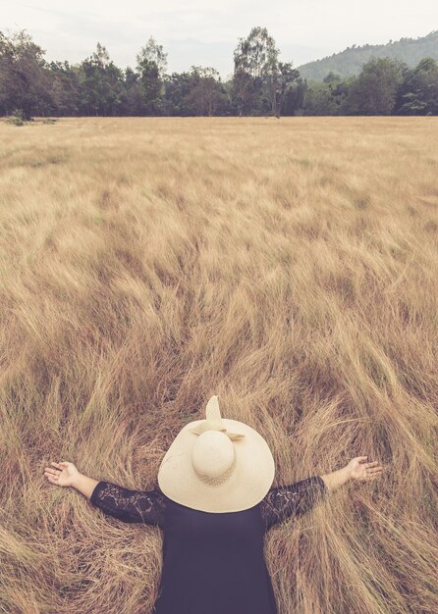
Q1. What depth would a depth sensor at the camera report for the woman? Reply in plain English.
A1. The distance between the lens and the woman is 1.43 m.

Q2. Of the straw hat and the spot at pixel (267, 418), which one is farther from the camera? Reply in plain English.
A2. Measured from the camera, the farther of the spot at pixel (267, 418) and the straw hat is the spot at pixel (267, 418).

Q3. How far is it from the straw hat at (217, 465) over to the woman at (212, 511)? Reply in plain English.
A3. The real-world distance between the straw hat at (217, 465) and the woman at (212, 511) is approximately 0.22 m.

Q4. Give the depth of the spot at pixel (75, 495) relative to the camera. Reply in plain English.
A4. Along the camera's viewing axis, the spot at pixel (75, 495) is 1.64 m out.

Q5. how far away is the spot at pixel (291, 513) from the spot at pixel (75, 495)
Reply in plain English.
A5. The spot at pixel (291, 513) lies at a distance from the spot at pixel (75, 495) of about 0.97 m.

